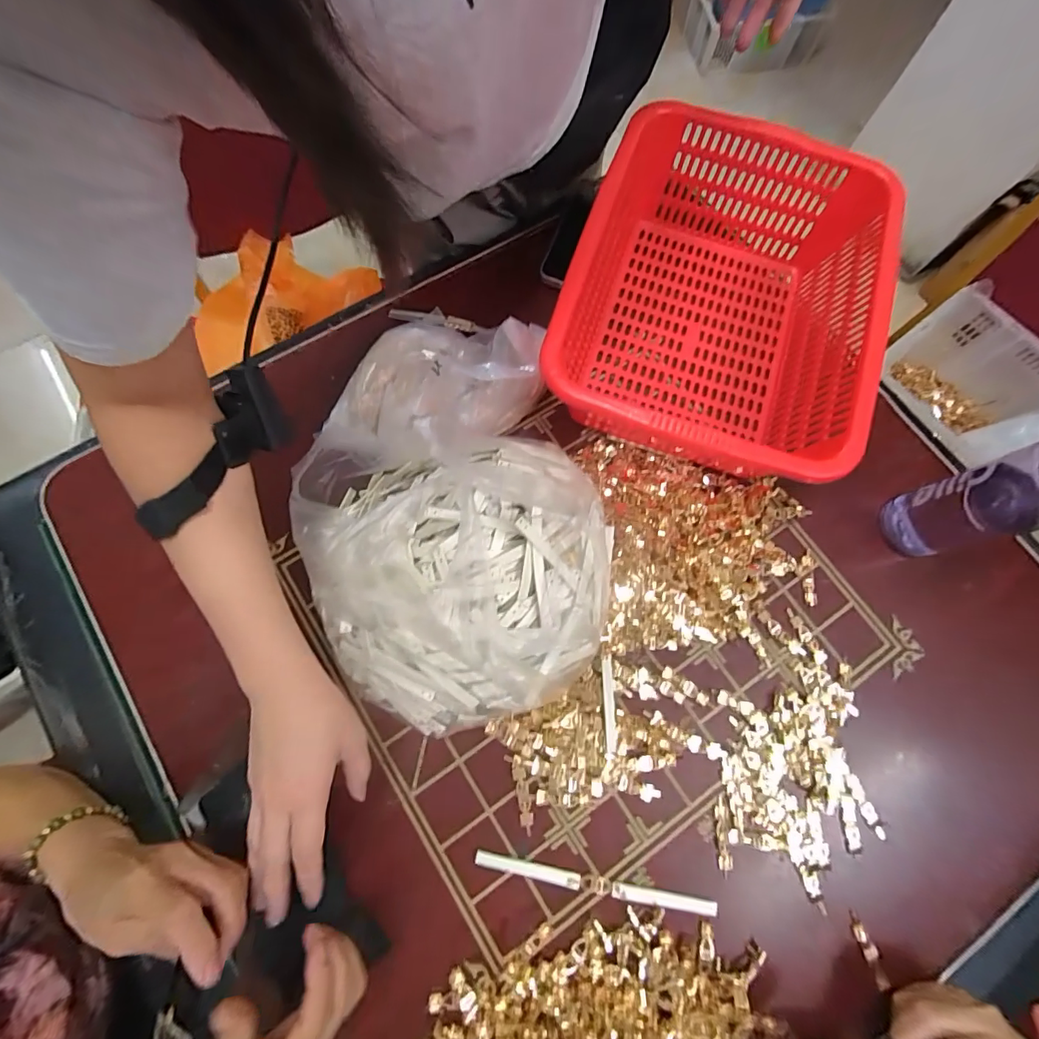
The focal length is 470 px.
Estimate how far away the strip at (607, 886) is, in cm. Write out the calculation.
Edges: (473, 859), (718, 912)
Physical size ≈ 22.7 cm
Size in pixels = sqrt((718 - 473)^2 + (912 - 859)^2) = 251 px
Depth = focal length * physical size / size in pixels = 470 * 22.7 / 251 = 42.5 cm
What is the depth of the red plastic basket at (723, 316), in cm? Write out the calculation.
Edges: (781, 124), (686, 459)
Physical size ≈ 38.3 cm
Size in pixels = sqrt((781 - 686)^2 + (459 - 124)^2) = 348 px
Depth = focal length * physical size / size in pixels = 470 * 38.3 / 348 = 51.7 cm
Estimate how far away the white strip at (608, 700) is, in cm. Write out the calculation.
Edges: (607, 654), (611, 758)
Physical size ≈ 10.2 cm
Size in pixels = sqrt((611 - 607)^2 + (758 - 654)^2) = 104 px
Depth = focal length * physical size / size in pixels = 470 * 10.2 / 104 = 46.1 cm
